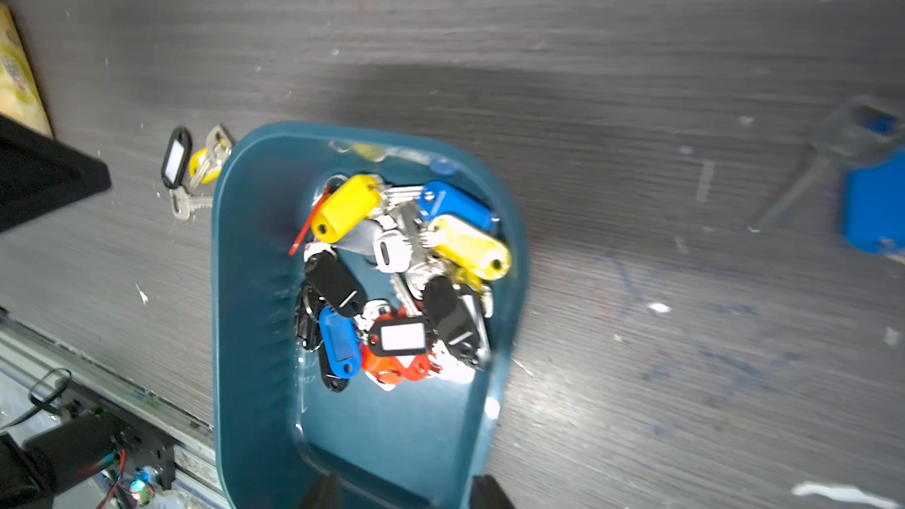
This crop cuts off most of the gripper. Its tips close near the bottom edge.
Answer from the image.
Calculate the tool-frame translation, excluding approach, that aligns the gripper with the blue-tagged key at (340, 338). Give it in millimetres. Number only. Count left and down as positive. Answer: (50, 33)
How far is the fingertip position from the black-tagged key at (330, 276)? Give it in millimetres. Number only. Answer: 147
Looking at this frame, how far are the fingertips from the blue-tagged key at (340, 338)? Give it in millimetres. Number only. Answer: 138
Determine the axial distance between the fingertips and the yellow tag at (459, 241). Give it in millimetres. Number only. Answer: 107
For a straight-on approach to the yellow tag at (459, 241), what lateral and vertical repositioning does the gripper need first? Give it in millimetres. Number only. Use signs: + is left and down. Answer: (-23, -35)
